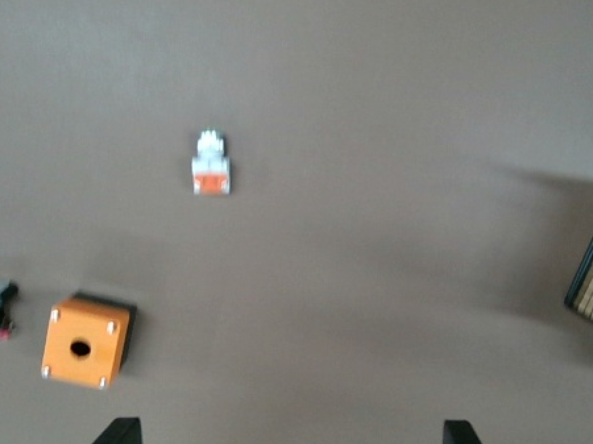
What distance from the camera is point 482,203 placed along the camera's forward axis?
584mm

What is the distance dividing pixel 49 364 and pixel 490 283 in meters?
0.503

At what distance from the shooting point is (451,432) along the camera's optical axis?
13.9 centimetres

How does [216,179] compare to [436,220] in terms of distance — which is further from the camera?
[436,220]

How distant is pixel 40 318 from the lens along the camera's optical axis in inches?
23.42

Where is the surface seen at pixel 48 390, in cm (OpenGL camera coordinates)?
(-29.5, -20.1, -60.9)

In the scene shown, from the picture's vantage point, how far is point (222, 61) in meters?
0.556

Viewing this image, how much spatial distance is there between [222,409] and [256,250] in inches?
7.99

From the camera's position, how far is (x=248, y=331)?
0.602 metres

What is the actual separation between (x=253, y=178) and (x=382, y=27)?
21.3cm

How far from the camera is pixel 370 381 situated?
0.615 metres

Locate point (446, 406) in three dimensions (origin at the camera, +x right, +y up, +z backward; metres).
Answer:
(0.189, -0.233, -0.622)

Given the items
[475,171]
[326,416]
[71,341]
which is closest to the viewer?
[71,341]

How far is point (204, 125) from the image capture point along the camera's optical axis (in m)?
0.566

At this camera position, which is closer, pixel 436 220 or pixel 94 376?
pixel 94 376

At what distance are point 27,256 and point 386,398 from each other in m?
0.453

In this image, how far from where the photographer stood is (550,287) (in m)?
0.601

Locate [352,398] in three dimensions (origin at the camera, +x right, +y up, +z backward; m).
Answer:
(0.070, -0.219, -0.618)

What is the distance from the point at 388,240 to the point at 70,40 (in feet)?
1.311

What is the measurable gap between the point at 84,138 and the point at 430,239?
0.398 metres

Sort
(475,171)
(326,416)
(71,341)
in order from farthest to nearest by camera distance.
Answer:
(326,416) → (475,171) → (71,341)

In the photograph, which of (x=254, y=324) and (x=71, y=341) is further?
(x=254, y=324)

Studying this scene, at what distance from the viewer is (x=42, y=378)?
0.606m
